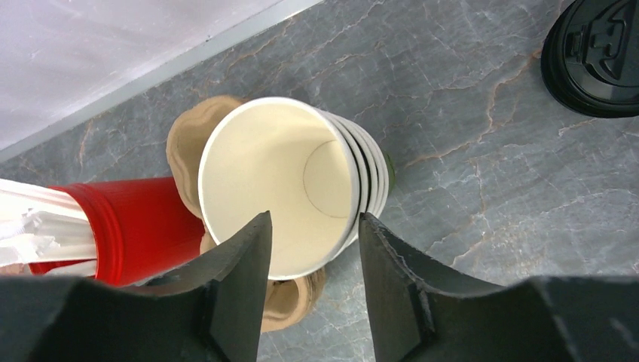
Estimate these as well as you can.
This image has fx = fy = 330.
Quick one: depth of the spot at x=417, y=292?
Roughly 6.4 centimetres.
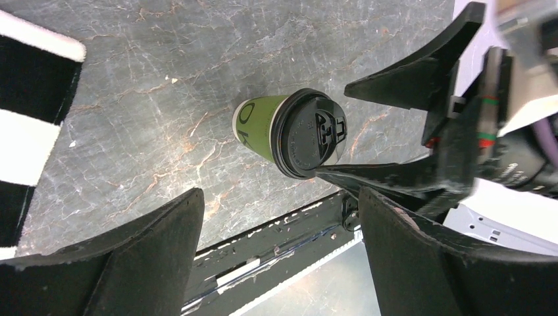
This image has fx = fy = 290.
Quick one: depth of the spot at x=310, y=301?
Roughly 52.4 centimetres.
